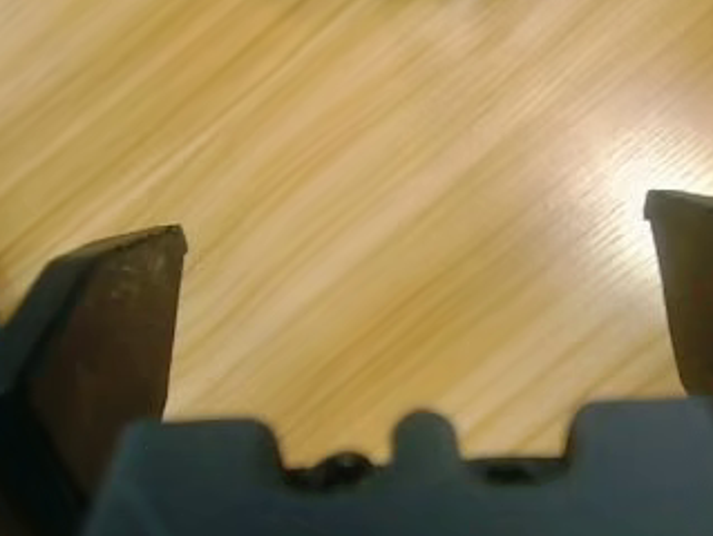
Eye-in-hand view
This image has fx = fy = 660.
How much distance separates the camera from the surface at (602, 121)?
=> It's about 30.3 cm away.
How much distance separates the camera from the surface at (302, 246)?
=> It's about 31.2 cm away.
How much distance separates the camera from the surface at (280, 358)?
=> It's about 31.1 cm away.
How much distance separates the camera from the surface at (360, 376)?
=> It's about 30.8 cm away.
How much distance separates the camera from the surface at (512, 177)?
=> It's about 30.6 cm away.
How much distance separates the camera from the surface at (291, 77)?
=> It's about 31.4 cm away.
